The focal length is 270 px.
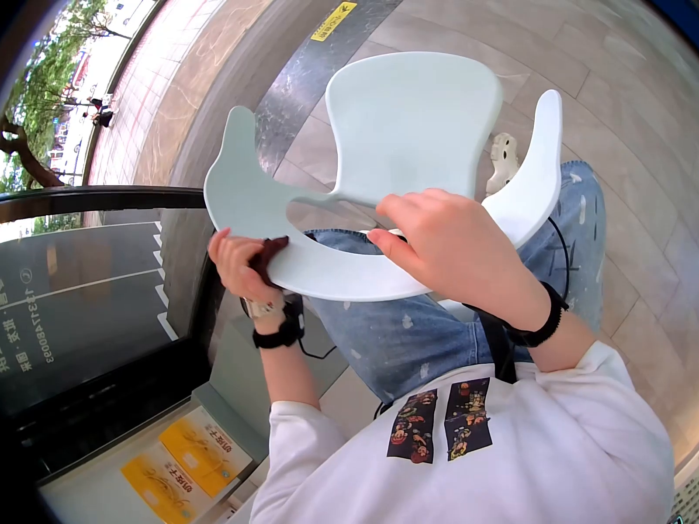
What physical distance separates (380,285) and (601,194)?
48.5cm

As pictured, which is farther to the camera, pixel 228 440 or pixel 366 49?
pixel 366 49

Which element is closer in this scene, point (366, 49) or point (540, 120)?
point (540, 120)

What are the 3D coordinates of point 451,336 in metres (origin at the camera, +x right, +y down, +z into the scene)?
(0.168, 0.124, 0.411)

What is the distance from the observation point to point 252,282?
0.266 meters

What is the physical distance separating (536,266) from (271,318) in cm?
42.7

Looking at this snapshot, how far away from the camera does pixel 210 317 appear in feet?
5.065

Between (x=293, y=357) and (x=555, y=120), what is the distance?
17.65 inches

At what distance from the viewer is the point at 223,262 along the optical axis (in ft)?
0.907

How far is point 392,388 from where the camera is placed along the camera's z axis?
17.53 inches

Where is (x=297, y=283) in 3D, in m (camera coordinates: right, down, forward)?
(-0.052, 0.021, 0.264)

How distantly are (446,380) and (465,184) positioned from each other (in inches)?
13.87

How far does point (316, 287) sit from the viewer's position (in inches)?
10.09

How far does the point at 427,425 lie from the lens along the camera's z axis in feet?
0.814

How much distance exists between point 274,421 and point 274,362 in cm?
9.2

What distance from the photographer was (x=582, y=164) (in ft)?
1.230

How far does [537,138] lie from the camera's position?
0.234 m

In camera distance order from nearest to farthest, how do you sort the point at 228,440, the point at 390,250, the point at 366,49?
the point at 390,250 → the point at 228,440 → the point at 366,49

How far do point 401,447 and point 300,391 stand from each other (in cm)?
18.8

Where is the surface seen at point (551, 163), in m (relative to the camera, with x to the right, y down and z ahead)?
(0.196, -0.101, 0.197)

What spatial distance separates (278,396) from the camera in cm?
36.0

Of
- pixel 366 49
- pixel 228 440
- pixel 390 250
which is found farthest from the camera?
pixel 366 49
